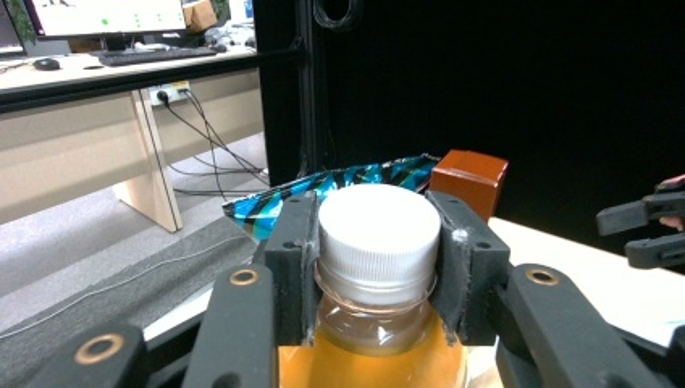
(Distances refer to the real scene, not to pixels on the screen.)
As the crow flies, the point at 454,236 to the point at 477,320 is 19 mm.
In terms of distance to the camera, between the point at 454,236 and the point at 512,71 the larger belongs to the point at 512,71.
From where the picture was taken, the point at 104,130 is about 1288 mm away.
Relative to the camera, the point at 477,320 sits at a depth of 77 mm.
The point at 448,88 is at a depth of 1115 mm.
Relative to the camera, the point at 268,18 sits at a depth of 1197 mm.
